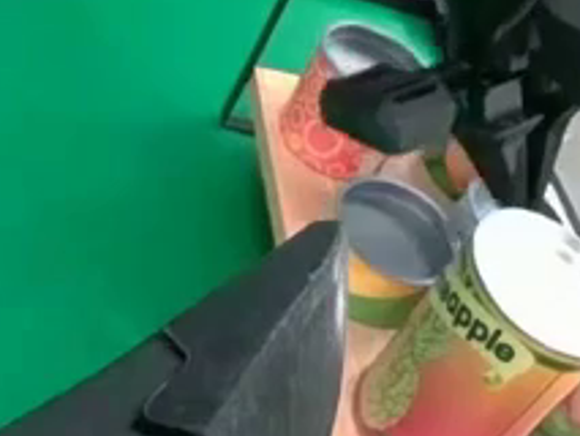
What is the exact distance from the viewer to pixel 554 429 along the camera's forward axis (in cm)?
40.3

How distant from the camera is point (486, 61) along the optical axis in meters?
0.370

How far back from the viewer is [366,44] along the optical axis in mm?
469

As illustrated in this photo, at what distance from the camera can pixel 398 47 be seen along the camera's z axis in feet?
1.560

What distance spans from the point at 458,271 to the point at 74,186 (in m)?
0.218

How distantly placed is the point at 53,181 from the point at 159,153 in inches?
2.48

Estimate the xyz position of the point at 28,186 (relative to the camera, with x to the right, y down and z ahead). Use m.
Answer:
(-0.120, -0.016, 0.448)

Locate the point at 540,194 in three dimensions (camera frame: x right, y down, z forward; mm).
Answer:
(123, -11, 426)

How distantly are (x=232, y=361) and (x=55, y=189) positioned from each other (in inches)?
15.63

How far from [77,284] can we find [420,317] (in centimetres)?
16.4

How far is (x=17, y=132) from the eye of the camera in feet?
1.544

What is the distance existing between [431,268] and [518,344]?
10.4 cm

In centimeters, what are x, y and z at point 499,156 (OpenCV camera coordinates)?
(9.7, -2.8, 40.0)

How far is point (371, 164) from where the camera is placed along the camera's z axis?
466 mm

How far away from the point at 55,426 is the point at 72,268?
0.369 m

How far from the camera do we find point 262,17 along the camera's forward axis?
63.7 cm

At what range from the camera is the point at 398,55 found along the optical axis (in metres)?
0.476

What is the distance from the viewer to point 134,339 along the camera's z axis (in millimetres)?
414
